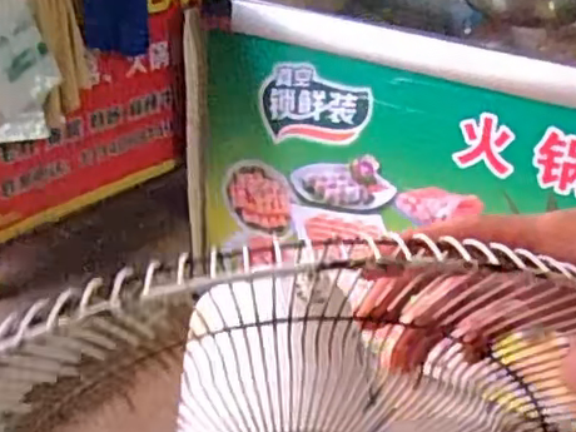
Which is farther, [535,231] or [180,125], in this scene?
[180,125]

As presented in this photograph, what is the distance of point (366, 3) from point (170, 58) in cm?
51.1

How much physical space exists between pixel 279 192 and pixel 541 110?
628mm

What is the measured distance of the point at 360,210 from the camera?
171.1 centimetres

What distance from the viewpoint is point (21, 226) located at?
5.399 feet

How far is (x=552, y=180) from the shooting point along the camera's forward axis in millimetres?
1461

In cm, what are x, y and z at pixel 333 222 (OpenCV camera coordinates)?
(10.0, 1.2, 174.0)

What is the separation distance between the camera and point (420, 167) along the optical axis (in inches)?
63.24

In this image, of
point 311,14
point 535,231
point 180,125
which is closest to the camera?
point 535,231

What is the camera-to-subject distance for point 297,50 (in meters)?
1.637

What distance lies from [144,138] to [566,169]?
0.906m

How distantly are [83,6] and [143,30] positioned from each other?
17.4 cm

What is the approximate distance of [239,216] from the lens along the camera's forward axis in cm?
187.5

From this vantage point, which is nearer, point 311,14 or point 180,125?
point 311,14

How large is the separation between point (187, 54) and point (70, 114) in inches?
14.44

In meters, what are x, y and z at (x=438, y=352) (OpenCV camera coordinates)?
(0.070, 0.063, 0.376)

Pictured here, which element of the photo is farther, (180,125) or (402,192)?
(180,125)

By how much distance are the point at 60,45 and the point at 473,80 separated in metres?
0.783

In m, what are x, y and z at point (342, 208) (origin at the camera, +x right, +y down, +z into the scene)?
(0.118, -0.017, 1.729)

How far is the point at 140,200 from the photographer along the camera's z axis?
1.835 m

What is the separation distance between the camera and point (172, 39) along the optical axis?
71.40 inches

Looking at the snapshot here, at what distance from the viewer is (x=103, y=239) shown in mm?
1781

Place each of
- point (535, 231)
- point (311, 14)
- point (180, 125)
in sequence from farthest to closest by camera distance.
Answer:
point (180, 125) > point (311, 14) > point (535, 231)
